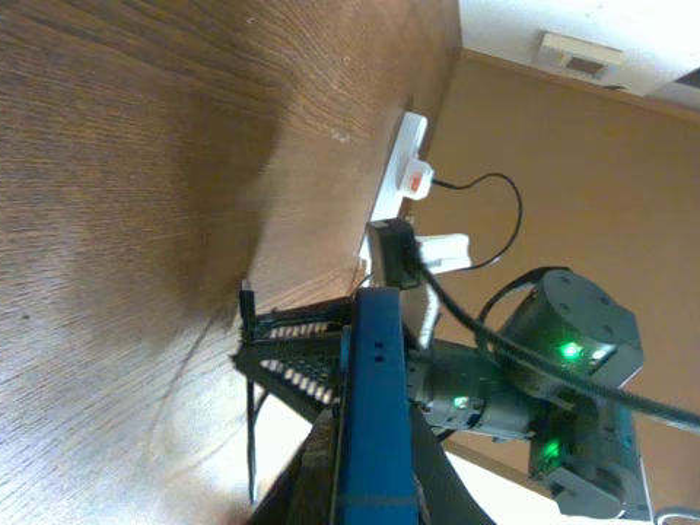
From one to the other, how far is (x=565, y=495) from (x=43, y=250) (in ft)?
1.006

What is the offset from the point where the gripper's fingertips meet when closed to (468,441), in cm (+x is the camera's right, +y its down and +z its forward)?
(27.0, 37.7, 97.9)

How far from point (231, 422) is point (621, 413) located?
289mm

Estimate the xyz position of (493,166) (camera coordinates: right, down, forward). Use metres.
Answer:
(0.300, -0.199, 0.972)

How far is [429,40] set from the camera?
1.954 ft

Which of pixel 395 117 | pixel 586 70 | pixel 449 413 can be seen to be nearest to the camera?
pixel 449 413

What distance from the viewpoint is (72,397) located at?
0.621 feet

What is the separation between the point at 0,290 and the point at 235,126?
0.126 metres

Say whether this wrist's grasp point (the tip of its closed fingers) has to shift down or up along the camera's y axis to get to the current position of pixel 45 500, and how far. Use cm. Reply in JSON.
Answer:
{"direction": "down", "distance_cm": 6.2}

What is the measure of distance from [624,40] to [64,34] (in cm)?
74.2

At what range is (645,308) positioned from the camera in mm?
918

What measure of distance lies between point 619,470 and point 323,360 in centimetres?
19.4

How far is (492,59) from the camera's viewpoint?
949mm

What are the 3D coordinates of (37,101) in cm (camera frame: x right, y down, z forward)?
(-8.5, -4.4, 13.3)

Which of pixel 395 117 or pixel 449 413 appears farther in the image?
pixel 395 117

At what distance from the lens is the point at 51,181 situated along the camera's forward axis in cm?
14.7

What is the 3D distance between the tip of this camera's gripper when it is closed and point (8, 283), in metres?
0.120

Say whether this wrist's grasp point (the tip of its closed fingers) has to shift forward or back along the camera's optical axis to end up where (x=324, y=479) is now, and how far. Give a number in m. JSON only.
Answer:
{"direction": "back", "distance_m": 0.029}

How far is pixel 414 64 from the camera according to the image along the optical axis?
0.572 meters

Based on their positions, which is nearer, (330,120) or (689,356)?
(330,120)

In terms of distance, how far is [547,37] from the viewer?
71.8 cm

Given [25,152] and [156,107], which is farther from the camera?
[156,107]

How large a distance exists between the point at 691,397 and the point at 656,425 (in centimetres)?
8.9

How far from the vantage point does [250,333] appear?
1.007ft

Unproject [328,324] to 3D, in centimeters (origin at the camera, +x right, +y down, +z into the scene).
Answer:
(-1.4, 4.2, 32.5)

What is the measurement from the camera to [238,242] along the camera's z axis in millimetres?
281

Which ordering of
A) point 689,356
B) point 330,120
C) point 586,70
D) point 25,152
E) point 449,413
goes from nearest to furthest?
1. point 25,152
2. point 449,413
3. point 330,120
4. point 586,70
5. point 689,356
